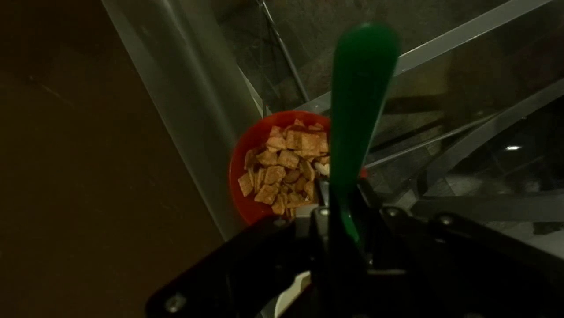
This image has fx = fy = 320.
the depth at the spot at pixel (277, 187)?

The camera is 12.1 inches from the spot at pixel (277, 187).

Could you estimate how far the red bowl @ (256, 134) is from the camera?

Close to 11.2 inches.

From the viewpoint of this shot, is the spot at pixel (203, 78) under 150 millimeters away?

no

